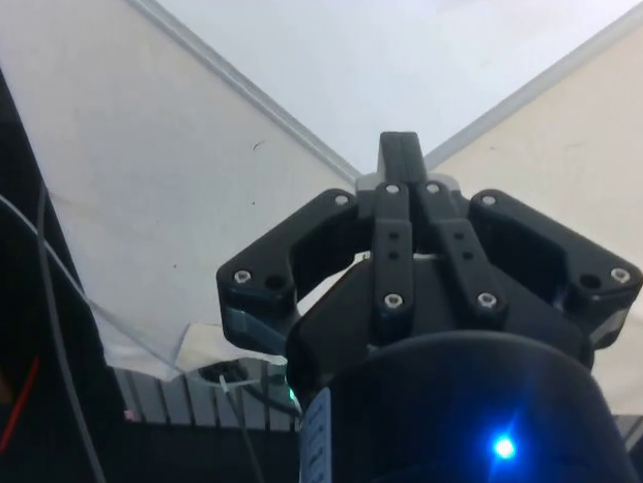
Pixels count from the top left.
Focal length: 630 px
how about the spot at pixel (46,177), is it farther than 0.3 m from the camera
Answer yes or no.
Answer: yes
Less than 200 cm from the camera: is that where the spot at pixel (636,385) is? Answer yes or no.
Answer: yes
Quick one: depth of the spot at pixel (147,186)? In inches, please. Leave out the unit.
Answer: 25.9
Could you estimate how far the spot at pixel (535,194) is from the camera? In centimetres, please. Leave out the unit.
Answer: 64.0
